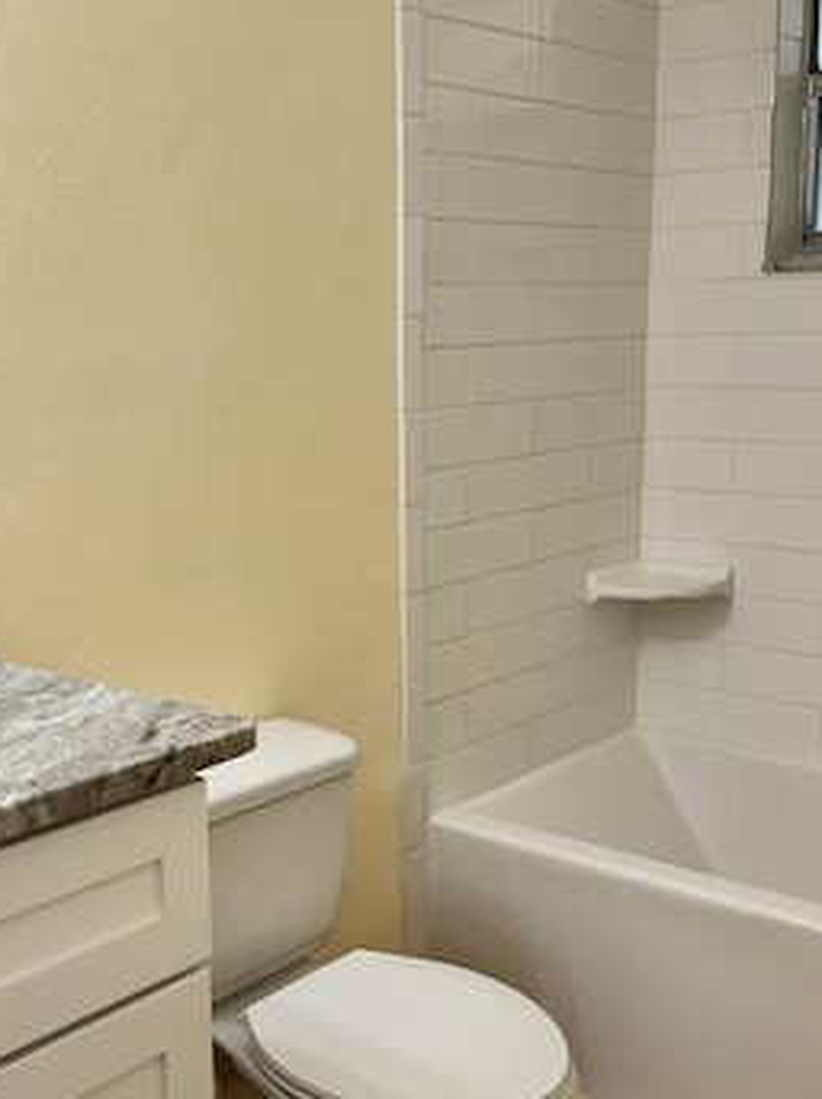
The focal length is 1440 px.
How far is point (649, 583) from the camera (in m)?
2.852
